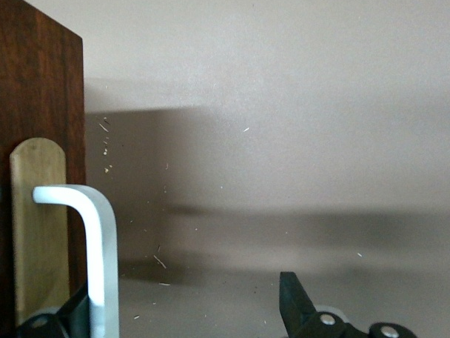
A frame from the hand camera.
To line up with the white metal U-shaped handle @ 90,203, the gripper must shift left.
